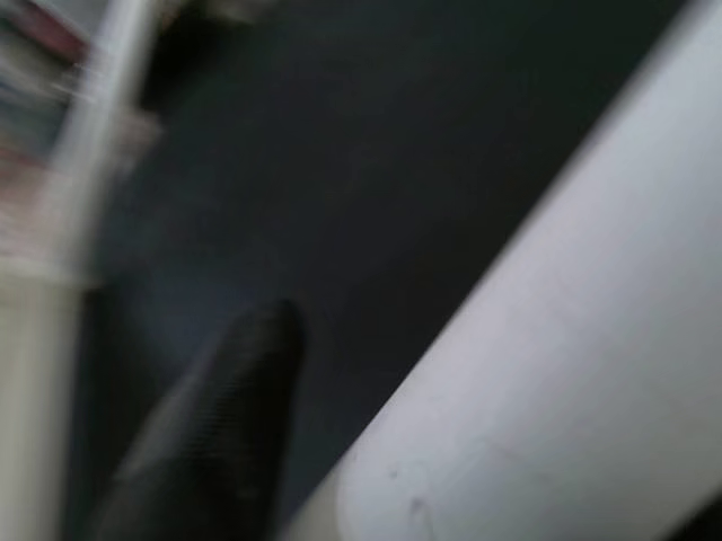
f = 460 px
the spot at pixel 697,363 depth: 6.6 centimeters
the spot at pixel 696,399 depth: 6.6 centimeters
depth at the spot at pixel 596,508: 7.2 centimeters
the spot at pixel 681,124 depth value: 7.0 centimeters
the spot at pixel 631,462 camera distance: 6.9 centimeters
depth at the spot at pixel 552,475: 7.2 centimeters
depth to the spot at pixel 583,508: 7.2 centimeters
Euclidean the spot at pixel 681,124–the spot at pixel 583,508: 6.2 centimeters
